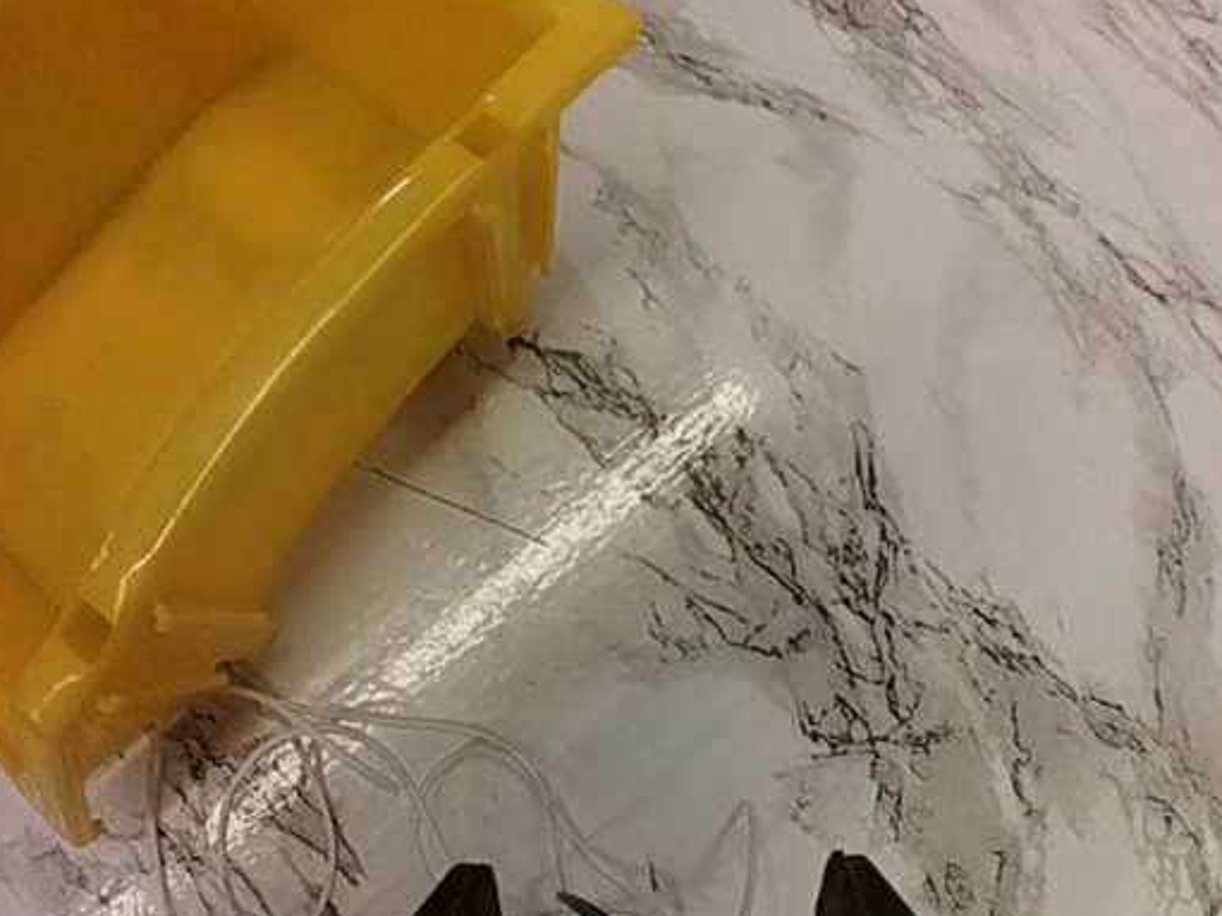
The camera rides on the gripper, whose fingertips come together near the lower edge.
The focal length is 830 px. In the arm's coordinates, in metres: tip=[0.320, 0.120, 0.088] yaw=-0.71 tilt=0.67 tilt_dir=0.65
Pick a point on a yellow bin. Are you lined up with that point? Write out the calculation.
Yellow bin: pixel (235, 156)
Spot straight below the gripper: (603, 794)
Gap right in the image: about -0.096 m
Gap up in the image: about 0.151 m
Image right, in the arm's axes = (cos(yaw), sin(yaw)) = (cos(-0.71), sin(-0.71)) = (0.758, -0.652)
Image up, in the arm's axes = (-sin(yaw), cos(yaw)) = (0.652, 0.758)
Move = gap right * image right + gap up * image up = -0.096 * (0.758, -0.652) + 0.151 * (0.652, 0.758) = (0.026, 0.177) m
Target = tip + move = (0.320, 0.120) + (0.026, 0.177) = (0.346, 0.297) m
Distance to move = sqrt(0.026^2 + 0.177^2) = 0.179 m
Lined up (within 0.02 m)? 0.179 >= 0.02, so no
